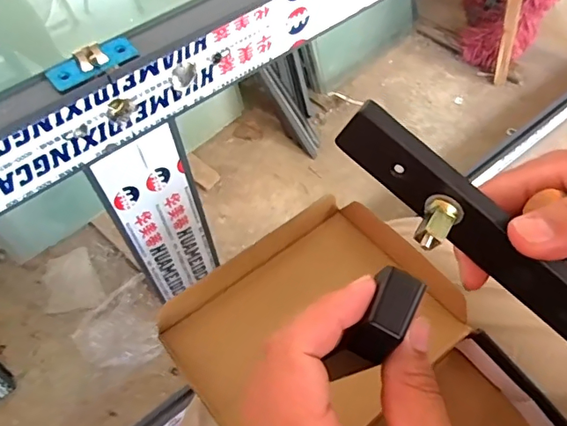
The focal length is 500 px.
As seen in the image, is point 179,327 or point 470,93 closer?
point 179,327

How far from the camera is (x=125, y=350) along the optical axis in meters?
0.909

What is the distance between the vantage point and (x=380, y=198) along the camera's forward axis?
109.4cm

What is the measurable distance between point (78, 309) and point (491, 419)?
826 mm

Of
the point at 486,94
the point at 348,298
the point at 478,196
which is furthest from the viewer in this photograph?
the point at 486,94

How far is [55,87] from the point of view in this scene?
31.9cm

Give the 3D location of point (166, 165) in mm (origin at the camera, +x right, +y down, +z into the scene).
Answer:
(-95, -39, 411)

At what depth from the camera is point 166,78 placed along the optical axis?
0.351m

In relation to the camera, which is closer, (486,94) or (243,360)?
(243,360)

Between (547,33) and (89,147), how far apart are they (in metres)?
1.431

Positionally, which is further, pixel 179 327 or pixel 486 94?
pixel 486 94

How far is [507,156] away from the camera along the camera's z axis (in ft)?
3.579

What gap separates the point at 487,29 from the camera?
1.260 metres

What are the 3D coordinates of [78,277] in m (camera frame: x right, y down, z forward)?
(-0.415, 0.131, 1.020)

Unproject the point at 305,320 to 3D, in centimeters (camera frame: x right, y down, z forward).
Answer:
(0.9, 4.5, 21.0)

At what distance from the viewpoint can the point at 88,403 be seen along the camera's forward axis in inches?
34.73

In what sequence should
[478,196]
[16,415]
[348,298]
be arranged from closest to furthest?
[348,298]
[478,196]
[16,415]

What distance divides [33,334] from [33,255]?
0.178 m

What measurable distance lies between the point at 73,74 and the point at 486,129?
1048mm

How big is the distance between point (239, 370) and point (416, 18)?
123.9 centimetres

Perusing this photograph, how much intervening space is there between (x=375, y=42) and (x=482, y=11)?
0.282 m

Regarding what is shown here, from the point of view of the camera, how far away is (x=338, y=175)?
1.140 meters

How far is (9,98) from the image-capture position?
1.039 feet
